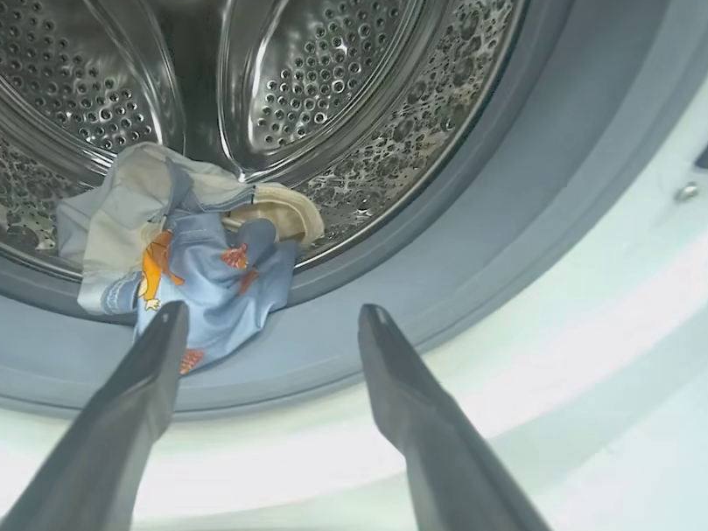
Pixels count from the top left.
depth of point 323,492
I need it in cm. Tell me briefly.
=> Along the camera's viewing axis, point 323,492 is 27.5 cm out.
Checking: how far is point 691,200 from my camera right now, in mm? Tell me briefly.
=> From the viewpoint of this photo, point 691,200 is 194 mm away.
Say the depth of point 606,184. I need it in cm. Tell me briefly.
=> Measured from the camera, point 606,184 is 17.1 cm away.
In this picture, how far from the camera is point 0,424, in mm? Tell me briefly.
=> The camera is separated from point 0,424 by 189 mm.
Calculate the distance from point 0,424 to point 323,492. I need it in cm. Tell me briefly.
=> From point 0,424 to point 323,492 it is 19.0 cm.
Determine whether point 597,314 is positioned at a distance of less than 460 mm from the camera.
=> Yes
